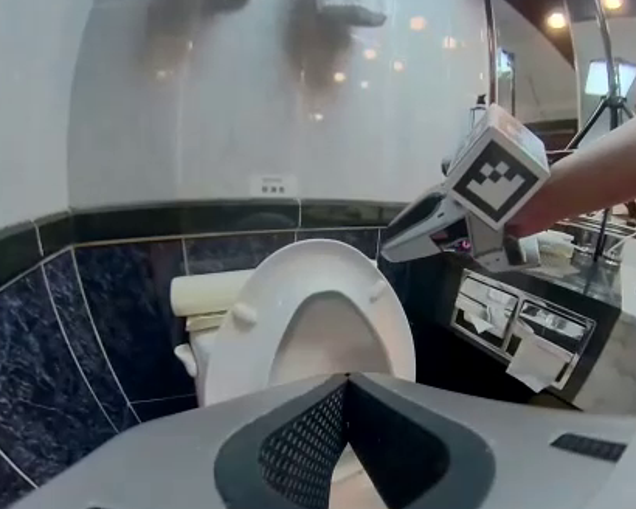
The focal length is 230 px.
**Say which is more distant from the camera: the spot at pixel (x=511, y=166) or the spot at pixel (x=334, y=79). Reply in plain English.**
The spot at pixel (x=334, y=79) is the farther one.

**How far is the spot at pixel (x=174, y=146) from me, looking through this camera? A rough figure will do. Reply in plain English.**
The depth is 38cm.

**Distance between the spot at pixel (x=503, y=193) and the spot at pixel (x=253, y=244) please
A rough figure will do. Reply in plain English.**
Somewhere around 44cm.

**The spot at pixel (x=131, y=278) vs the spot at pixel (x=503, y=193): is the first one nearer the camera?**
no

